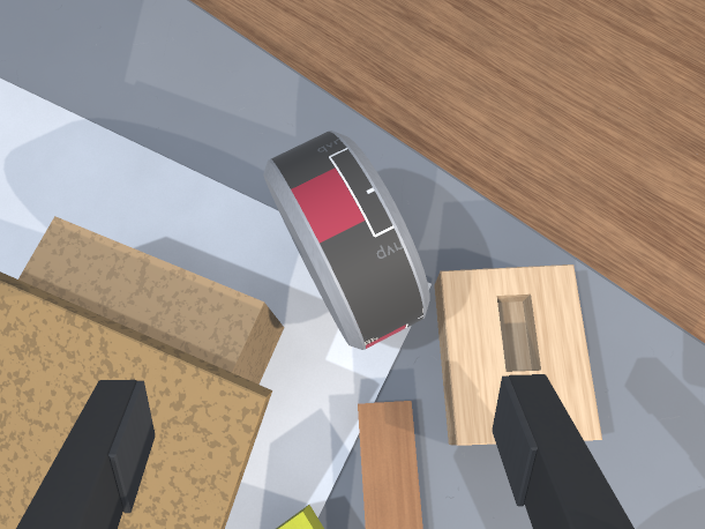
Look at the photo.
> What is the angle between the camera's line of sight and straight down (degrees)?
16
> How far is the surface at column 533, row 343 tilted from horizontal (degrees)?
87
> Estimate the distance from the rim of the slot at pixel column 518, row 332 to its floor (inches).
0.6
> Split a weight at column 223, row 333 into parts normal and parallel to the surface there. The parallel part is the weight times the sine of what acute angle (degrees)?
0
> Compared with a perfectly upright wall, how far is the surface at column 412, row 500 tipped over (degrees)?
90
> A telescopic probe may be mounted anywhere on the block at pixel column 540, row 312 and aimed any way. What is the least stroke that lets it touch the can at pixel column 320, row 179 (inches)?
0.4
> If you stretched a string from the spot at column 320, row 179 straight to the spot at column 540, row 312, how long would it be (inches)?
4.4
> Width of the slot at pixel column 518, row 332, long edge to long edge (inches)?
0.6
